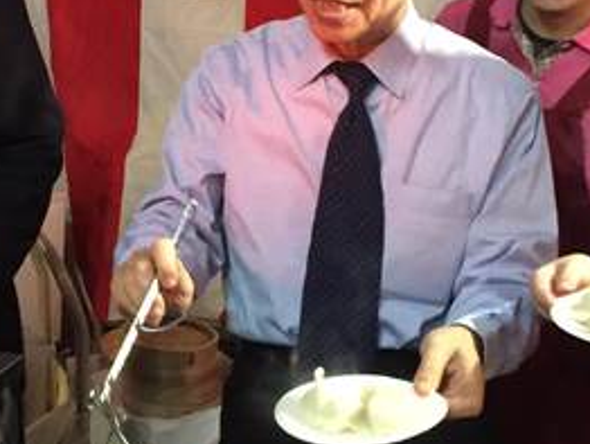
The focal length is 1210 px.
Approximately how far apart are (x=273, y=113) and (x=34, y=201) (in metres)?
0.63

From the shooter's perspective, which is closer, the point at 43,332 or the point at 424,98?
the point at 424,98

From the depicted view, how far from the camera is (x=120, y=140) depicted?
442 centimetres

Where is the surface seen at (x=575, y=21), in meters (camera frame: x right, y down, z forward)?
(0.62, -0.44, 2.68)

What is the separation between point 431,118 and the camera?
209 centimetres

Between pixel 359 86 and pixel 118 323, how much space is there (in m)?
2.63

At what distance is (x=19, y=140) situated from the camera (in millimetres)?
2477

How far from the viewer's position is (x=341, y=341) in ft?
6.69

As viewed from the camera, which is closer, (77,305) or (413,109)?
(413,109)

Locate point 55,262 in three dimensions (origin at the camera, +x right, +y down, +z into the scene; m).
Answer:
(-0.81, 0.14, 4.06)

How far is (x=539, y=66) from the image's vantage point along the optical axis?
8.92 feet

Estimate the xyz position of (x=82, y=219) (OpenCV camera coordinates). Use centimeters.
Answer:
(-80, -1, 449)

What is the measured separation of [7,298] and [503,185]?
3.68ft

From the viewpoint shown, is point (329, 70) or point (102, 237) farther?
point (102, 237)

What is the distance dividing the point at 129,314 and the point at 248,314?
25cm

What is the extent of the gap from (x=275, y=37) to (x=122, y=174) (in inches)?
91.0

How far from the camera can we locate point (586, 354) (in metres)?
2.69

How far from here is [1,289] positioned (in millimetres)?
2514

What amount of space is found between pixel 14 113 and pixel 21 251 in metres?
0.29

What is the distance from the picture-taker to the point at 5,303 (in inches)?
101

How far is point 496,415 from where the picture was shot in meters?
2.57
